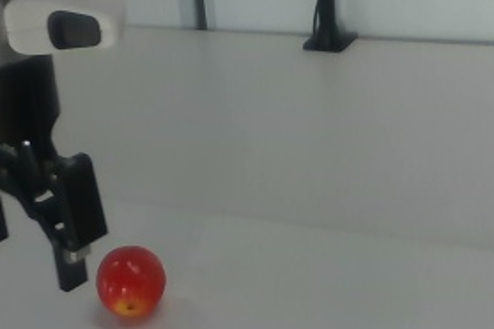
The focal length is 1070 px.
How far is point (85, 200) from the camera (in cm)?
69.1
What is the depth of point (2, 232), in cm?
80.3
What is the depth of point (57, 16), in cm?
63.8
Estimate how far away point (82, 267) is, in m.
0.73
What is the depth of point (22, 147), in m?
0.69
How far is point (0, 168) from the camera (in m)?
0.71
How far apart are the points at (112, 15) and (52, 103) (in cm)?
8.1
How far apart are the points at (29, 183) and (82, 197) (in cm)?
4.2
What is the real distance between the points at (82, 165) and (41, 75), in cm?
6.2
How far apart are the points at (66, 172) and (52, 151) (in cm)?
3.1
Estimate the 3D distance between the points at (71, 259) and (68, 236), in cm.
2.8
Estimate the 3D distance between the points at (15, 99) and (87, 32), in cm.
6.4
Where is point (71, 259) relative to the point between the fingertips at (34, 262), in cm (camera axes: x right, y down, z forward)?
3.2, -0.2, -5.4
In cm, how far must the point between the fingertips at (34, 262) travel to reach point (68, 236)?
8.6
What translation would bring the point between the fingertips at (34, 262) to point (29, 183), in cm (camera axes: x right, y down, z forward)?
0.6, -5.2, -7.0
